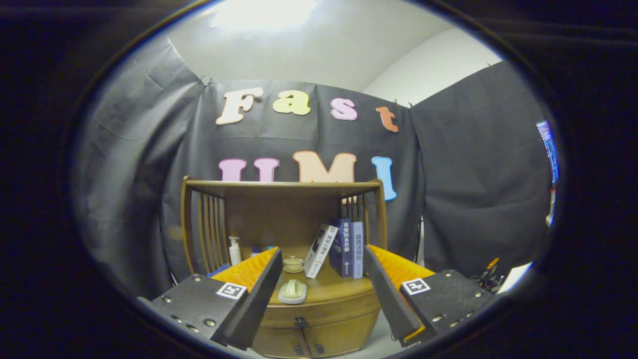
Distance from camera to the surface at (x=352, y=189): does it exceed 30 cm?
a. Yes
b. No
a. Yes
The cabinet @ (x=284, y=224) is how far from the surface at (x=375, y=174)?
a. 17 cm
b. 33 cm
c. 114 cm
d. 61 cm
d. 61 cm
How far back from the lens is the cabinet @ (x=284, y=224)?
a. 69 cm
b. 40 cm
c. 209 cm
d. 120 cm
a. 69 cm
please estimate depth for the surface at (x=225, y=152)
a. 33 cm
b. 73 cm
b. 73 cm
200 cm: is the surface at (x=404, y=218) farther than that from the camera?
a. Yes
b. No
b. No
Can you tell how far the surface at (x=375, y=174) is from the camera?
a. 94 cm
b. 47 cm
a. 94 cm
